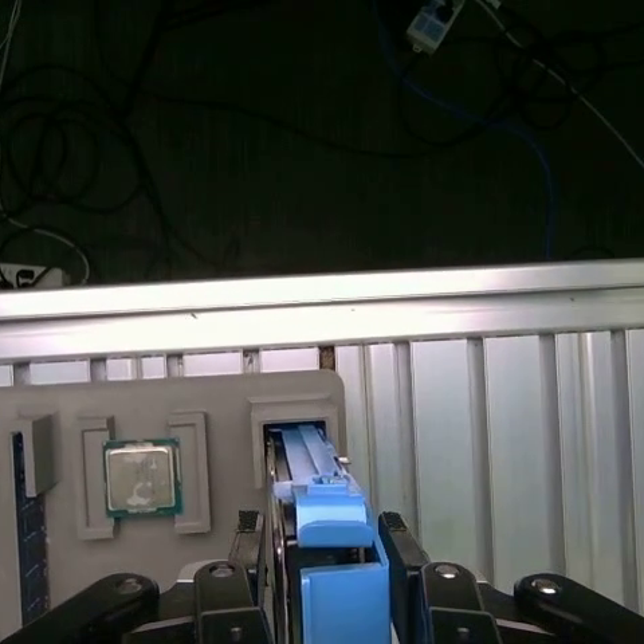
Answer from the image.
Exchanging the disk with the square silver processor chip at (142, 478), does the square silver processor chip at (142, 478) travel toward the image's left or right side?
right

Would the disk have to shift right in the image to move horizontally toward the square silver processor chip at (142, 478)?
no

